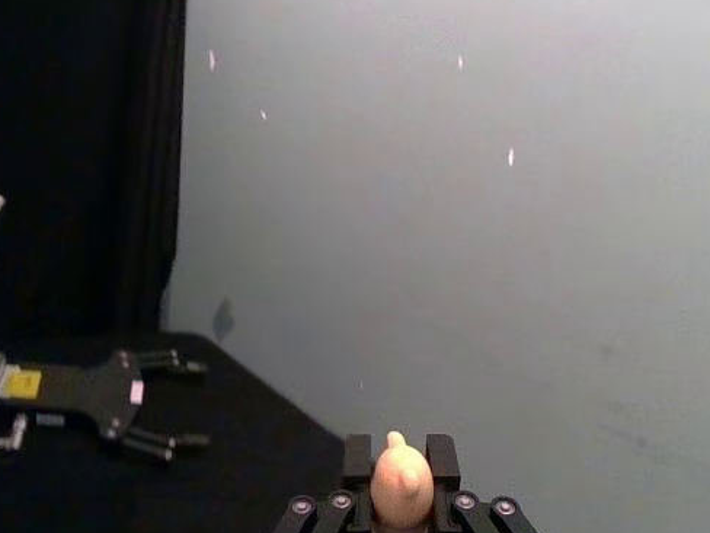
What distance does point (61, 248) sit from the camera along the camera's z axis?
3.267 feet

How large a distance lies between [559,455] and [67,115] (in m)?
0.896

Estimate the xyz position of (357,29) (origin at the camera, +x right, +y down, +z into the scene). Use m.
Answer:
(0.003, -0.278, 0.674)

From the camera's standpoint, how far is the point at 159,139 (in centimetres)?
101.1

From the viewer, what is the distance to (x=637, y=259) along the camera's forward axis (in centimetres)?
43.1

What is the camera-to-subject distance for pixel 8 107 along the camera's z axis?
89.6cm

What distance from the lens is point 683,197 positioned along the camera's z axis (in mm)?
405

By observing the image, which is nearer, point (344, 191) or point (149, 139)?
point (344, 191)

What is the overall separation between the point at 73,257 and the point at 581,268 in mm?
869

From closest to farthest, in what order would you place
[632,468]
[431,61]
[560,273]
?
1. [632,468]
2. [560,273]
3. [431,61]

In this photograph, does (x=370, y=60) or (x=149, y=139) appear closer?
(x=370, y=60)

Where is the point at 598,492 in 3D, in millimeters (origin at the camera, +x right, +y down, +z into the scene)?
(198, 184, 456)

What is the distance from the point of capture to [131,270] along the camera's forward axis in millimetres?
1035

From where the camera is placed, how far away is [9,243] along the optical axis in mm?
945

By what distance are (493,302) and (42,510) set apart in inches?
17.14

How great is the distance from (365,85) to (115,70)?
537 mm

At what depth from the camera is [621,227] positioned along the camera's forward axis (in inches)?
17.32

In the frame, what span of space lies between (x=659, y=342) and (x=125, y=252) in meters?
0.880

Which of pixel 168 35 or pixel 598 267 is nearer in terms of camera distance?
pixel 598 267

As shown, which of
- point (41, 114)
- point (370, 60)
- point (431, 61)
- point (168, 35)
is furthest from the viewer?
point (168, 35)

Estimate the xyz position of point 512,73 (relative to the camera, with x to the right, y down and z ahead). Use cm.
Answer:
(14.3, -17.4, 51.3)

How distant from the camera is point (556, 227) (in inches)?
18.99

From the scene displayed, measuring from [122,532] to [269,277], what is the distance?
406 mm
